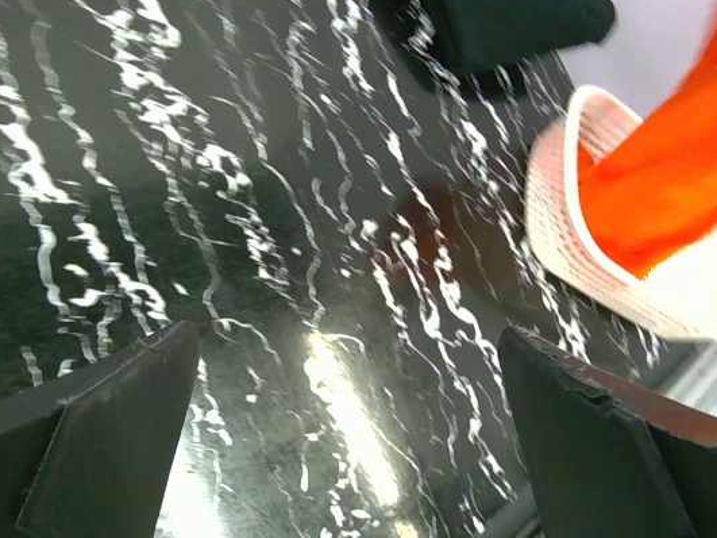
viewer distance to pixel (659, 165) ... 52.3 cm
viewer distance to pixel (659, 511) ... 7.3 cm
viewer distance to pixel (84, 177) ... 36.7 cm
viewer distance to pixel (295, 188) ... 45.8 cm
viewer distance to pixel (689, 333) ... 63.3 cm
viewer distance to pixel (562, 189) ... 53.6 cm
